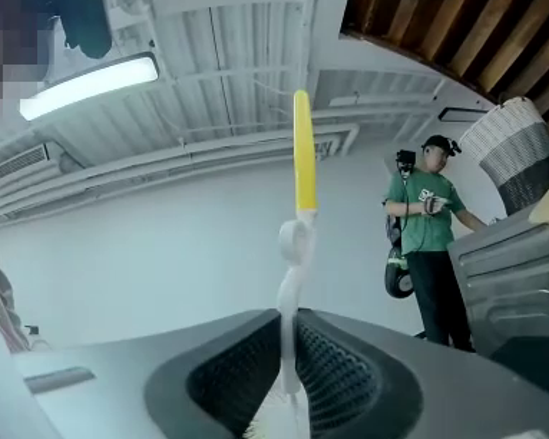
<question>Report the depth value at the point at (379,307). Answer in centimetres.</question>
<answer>About 192.6 centimetres</answer>
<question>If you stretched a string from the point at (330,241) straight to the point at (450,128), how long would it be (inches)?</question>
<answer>About 97.5 inches</answer>
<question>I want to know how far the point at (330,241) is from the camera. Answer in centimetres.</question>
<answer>About 214.7 centimetres</answer>
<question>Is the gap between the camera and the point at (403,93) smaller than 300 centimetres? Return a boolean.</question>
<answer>True</answer>
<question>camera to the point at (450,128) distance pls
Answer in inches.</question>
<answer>About 93.4 inches</answer>
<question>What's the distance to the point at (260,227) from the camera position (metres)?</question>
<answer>About 2.195 metres</answer>
